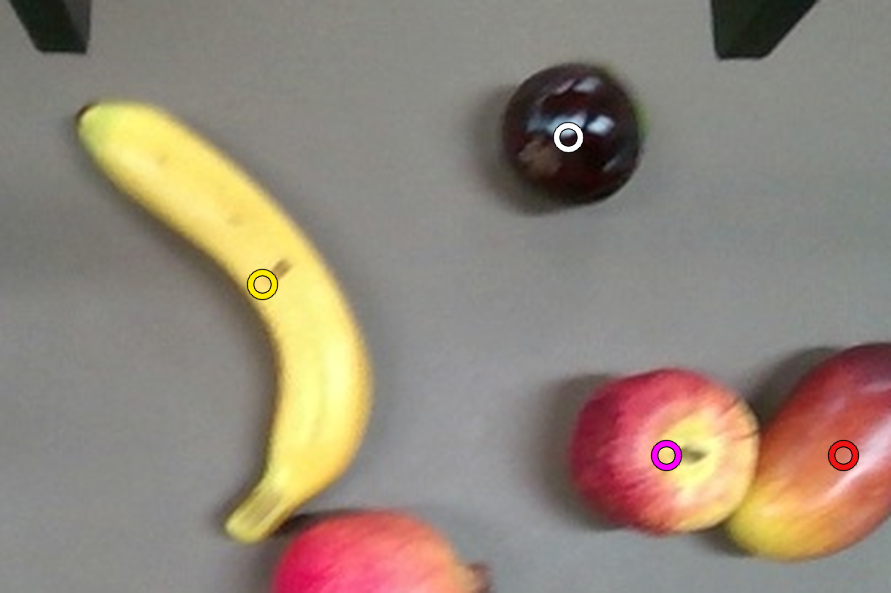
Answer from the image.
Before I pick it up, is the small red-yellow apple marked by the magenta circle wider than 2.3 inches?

Yes.

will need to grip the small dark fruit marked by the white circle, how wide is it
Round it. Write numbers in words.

Two inches.

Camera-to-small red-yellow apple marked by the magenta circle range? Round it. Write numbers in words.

Sixteen inches.

